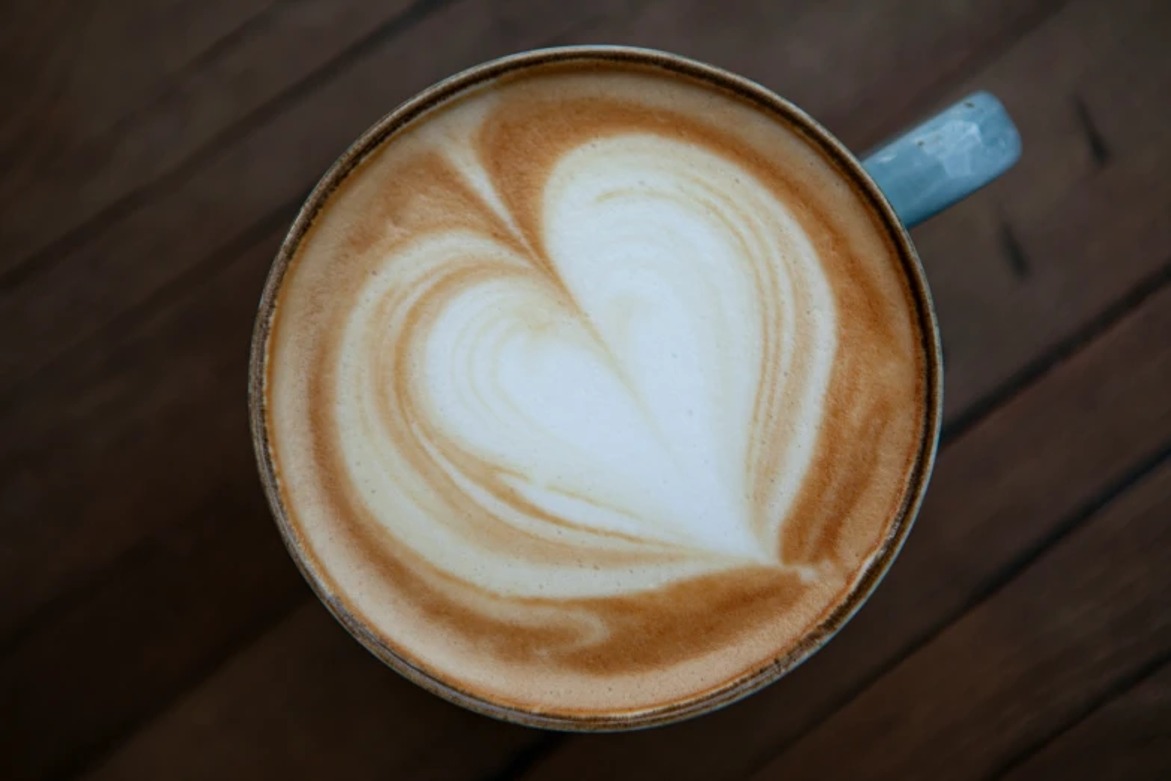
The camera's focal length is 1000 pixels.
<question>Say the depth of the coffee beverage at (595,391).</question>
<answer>141 mm.</answer>
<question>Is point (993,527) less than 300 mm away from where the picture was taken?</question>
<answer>Yep.</answer>
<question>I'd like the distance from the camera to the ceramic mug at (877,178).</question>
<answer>142 mm.</answer>
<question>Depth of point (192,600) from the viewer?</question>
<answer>175 mm.</answer>
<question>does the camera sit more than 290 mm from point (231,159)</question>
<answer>Nope.</answer>
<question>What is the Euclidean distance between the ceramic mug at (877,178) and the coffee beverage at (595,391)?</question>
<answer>50 mm.</answer>
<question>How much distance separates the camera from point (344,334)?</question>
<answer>138 mm.</answer>
